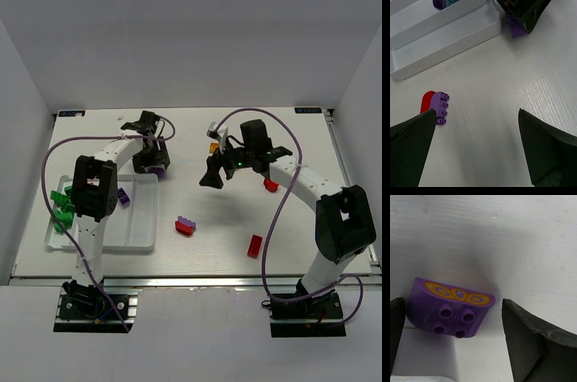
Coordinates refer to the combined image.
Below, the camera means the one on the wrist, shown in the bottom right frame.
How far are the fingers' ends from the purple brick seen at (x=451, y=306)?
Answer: 1.9 cm
